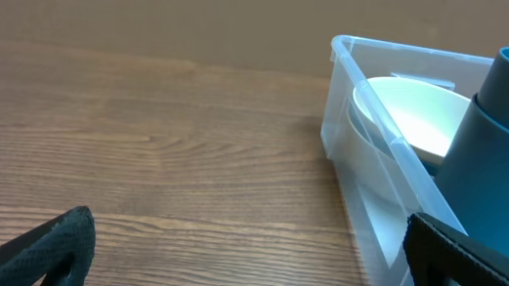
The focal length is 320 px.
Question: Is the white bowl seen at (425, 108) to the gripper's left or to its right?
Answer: right

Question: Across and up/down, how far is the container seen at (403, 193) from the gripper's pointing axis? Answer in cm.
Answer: 10.3 centimeters to the right and 7.2 centimeters down

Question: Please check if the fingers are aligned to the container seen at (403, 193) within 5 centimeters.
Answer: no

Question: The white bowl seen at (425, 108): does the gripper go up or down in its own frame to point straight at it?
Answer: down

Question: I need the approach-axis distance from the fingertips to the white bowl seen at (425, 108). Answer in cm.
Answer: 30.2 centimeters

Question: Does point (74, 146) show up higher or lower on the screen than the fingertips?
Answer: higher

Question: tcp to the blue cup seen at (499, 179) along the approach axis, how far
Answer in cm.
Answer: 6.4 centimeters

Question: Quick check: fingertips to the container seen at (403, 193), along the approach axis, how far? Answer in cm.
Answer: 9.7 centimeters

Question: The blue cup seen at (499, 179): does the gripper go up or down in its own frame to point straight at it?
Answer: down

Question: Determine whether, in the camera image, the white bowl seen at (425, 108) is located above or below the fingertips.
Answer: above

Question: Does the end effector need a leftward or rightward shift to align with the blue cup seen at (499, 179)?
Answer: right

